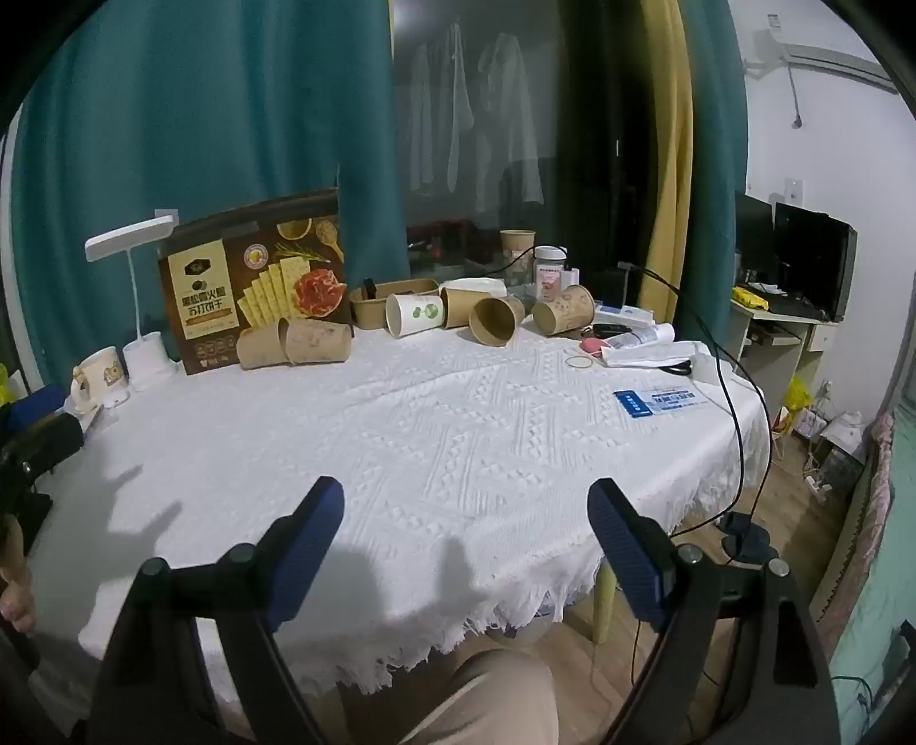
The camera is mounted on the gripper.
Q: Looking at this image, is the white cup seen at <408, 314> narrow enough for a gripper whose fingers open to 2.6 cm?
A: no
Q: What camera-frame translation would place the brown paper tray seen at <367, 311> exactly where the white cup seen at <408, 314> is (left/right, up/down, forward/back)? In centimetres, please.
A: 8.4 right; 1.9 down; 5.6 back
